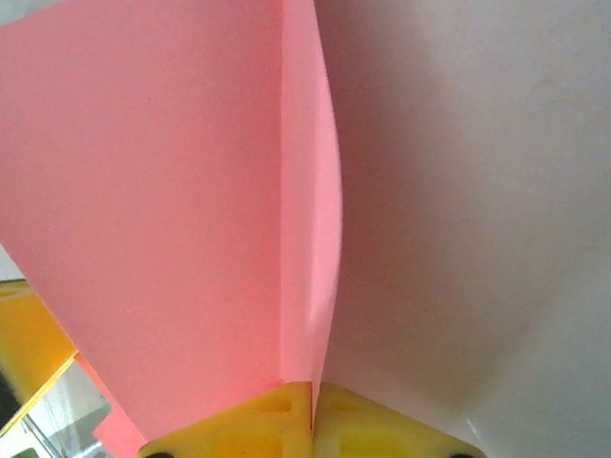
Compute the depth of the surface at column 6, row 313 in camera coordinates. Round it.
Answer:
About 14 centimetres.
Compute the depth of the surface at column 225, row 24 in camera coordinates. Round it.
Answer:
About 9 centimetres.
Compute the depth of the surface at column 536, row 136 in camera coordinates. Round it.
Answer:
About 7 centimetres.
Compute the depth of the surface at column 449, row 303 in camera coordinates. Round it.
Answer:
About 8 centimetres.
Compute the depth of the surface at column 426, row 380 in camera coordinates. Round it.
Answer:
About 9 centimetres.
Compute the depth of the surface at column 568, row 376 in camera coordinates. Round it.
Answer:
About 7 centimetres.
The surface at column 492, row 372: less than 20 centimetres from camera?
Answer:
Yes.
